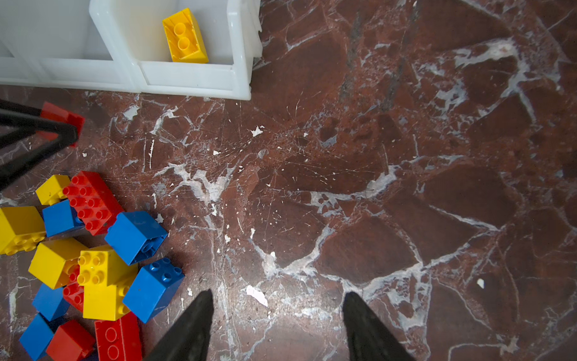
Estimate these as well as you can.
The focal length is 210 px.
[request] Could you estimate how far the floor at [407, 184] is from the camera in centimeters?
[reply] 21.1 centimetres
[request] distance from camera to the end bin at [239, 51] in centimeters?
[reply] 17.2 centimetres
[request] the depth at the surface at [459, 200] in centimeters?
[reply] 20.5 centimetres
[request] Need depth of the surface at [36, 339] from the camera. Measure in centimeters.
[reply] 22.7 centimetres
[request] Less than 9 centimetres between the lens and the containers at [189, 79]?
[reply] No
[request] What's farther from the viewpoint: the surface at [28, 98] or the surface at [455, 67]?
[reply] The surface at [28, 98]
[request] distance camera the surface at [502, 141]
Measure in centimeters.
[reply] 20.5 centimetres
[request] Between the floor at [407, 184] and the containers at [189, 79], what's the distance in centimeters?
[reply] 22.6 centimetres
